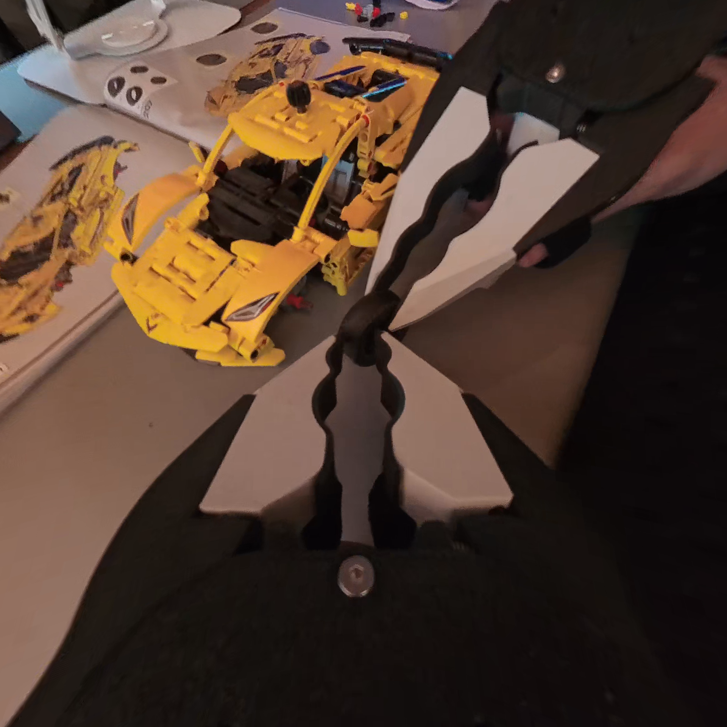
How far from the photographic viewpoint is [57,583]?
0.475ft

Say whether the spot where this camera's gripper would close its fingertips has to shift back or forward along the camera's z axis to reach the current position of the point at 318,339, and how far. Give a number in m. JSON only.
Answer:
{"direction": "forward", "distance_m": 0.039}

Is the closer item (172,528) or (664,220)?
(172,528)

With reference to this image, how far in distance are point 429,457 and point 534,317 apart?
0.15 m

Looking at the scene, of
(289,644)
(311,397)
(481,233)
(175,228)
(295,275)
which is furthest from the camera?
(175,228)

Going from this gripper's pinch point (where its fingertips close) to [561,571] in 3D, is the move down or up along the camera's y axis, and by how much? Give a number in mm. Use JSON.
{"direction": "down", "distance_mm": 51}

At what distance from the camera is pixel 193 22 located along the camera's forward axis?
1.207 feet

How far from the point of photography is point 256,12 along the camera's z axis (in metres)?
0.38

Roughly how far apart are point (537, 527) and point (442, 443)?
26mm

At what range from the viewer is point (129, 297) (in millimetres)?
175

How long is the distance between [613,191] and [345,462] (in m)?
0.16

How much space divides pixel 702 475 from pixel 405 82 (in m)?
0.27

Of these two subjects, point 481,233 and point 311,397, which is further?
point 481,233

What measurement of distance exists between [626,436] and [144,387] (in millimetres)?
258

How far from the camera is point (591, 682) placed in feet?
0.13

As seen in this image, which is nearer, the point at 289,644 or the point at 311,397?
the point at 289,644

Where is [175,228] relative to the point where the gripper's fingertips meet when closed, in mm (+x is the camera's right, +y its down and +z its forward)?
(-109, -64, 24)

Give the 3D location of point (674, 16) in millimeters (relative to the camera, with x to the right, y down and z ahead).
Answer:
(100, -112, 98)

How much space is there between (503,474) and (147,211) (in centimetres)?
21.9

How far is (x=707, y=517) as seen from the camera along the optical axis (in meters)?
0.12

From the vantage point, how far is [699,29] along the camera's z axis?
0.10 metres

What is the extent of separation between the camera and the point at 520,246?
0.12 meters

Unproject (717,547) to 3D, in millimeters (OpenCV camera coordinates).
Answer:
(137, 71, 118)

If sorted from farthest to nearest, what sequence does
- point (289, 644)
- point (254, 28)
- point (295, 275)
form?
point (254, 28)
point (295, 275)
point (289, 644)

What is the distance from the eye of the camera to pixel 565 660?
4.1cm

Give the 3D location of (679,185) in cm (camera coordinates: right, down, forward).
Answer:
(14.7, -8.3, 14.2)

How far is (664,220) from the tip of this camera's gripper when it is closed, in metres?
0.22
